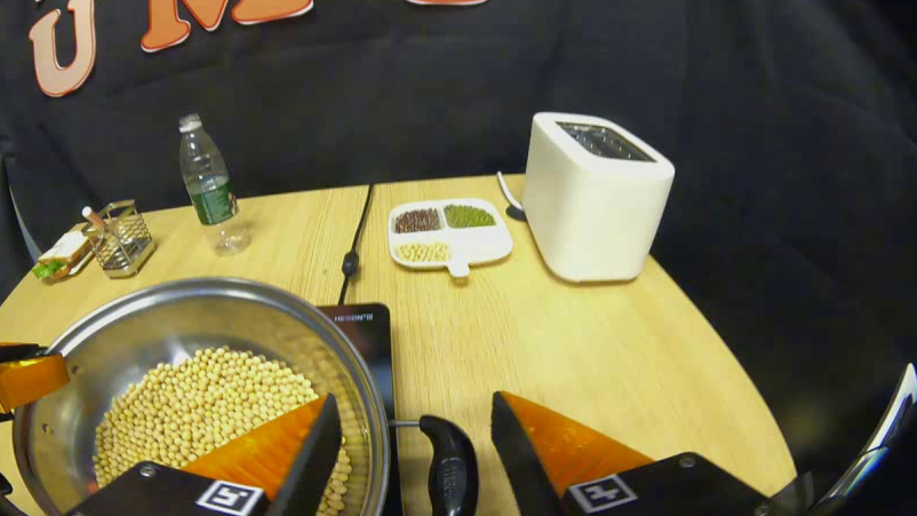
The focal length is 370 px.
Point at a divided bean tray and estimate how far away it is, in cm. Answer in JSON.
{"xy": [448, 235], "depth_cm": 46.5}
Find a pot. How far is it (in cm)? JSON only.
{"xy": [180, 332], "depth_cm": 22.7}
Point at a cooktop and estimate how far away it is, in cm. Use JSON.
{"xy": [366, 332], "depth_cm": 29.3}
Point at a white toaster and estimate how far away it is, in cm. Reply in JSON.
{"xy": [598, 193], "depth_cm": 29.5}
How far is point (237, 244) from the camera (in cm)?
50.0
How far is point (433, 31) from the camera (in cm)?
54.7
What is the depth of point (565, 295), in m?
0.364
